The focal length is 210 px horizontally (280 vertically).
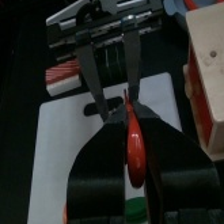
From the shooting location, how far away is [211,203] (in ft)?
0.236

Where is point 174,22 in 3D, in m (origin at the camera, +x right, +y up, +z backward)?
(0.154, 0.166, -0.510)

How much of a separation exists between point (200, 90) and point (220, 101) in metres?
0.067

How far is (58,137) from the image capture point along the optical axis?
44.6 cm

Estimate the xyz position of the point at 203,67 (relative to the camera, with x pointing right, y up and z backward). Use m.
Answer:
(0.129, 0.047, -0.294)

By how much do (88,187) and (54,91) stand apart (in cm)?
43.8

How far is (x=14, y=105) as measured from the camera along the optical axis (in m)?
0.514

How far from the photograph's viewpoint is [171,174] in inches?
2.88

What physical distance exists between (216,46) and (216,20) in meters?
0.042

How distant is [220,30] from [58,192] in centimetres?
34.0

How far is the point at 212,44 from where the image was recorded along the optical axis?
305 millimetres

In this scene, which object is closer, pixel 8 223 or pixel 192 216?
pixel 192 216

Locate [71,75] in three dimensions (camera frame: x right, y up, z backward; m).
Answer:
(-0.091, 0.062, -0.479)

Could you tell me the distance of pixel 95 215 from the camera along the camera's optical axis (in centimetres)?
7.4

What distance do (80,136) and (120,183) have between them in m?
0.368

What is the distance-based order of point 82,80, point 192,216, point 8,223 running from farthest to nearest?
point 82,80 > point 8,223 > point 192,216

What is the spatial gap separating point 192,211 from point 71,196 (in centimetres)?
4.1

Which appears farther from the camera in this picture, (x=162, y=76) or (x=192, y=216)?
(x=162, y=76)

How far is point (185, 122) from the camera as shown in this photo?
0.396 metres

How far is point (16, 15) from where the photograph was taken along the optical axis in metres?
0.703

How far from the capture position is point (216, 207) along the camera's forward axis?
7.2cm

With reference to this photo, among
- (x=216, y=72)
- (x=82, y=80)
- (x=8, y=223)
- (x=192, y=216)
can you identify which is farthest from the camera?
(x=82, y=80)

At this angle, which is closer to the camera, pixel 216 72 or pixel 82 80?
pixel 216 72
